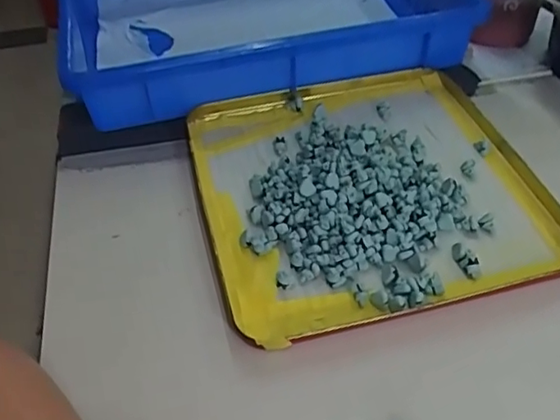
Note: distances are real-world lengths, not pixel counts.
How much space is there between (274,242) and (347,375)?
107mm

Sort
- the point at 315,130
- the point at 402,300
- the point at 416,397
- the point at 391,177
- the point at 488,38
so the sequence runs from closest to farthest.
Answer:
the point at 416,397 → the point at 402,300 → the point at 391,177 → the point at 315,130 → the point at 488,38

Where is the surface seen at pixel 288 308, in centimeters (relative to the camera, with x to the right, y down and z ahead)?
(0.5, 6.2, 35.8)

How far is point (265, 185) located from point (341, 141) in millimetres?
80

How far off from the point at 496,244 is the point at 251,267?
0.17 m

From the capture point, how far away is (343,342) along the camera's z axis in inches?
13.30

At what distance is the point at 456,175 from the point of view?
1.414 feet

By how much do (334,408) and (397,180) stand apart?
17.7cm

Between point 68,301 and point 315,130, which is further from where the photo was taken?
point 68,301

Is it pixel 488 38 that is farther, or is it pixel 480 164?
pixel 488 38

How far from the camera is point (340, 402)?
12.27 inches

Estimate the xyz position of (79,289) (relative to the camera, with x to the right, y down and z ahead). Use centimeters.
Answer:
(-21.2, 8.4, 60.5)

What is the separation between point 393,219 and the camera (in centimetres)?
38.7

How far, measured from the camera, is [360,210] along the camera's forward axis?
39.3 centimetres

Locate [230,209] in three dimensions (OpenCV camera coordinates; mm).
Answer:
(-36, 0, 412)

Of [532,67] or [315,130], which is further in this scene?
[532,67]

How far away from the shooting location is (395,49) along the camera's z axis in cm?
50.9

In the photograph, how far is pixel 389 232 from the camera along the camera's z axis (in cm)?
38.3

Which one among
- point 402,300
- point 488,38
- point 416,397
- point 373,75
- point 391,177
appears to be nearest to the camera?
point 416,397

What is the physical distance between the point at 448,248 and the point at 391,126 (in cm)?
13.8

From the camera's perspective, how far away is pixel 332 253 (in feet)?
1.23

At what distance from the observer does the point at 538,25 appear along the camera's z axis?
0.59m

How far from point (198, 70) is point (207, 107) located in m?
0.04
